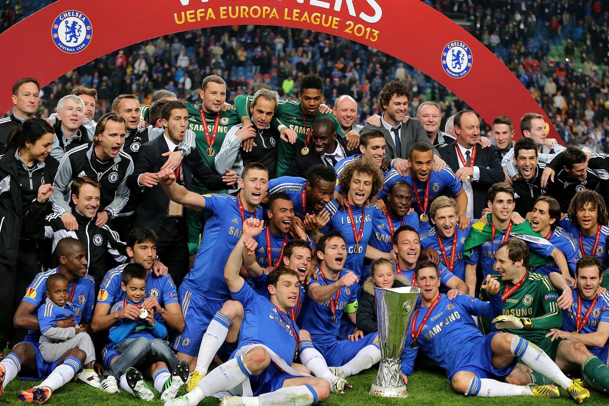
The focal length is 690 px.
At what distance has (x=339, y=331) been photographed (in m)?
5.67

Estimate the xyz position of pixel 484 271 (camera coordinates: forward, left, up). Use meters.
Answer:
(5.96, -1.55, -0.59)

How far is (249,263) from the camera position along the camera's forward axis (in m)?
5.18

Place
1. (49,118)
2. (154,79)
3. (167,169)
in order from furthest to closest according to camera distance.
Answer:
(154,79)
(49,118)
(167,169)

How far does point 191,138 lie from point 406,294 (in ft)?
8.42

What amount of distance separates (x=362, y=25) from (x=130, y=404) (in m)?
4.43

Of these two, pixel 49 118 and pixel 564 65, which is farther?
pixel 564 65

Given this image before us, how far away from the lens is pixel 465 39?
7.44m

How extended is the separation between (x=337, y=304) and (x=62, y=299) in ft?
6.75

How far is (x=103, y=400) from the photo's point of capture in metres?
4.60

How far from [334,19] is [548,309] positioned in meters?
3.57

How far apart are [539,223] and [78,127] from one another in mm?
4169

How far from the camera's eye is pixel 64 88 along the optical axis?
20675 millimetres

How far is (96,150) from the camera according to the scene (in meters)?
5.77

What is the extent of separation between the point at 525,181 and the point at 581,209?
0.89m

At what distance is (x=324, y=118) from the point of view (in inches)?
242

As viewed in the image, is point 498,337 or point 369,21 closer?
point 498,337

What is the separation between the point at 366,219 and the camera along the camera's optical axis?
583 cm

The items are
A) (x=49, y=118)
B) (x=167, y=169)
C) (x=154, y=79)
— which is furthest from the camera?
(x=154, y=79)

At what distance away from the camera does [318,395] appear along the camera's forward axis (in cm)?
455

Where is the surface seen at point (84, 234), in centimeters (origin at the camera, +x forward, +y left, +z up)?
(550, 173, -25)

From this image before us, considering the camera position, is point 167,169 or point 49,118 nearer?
point 167,169

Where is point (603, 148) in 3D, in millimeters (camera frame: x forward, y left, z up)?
(21882, -9520, 1719)
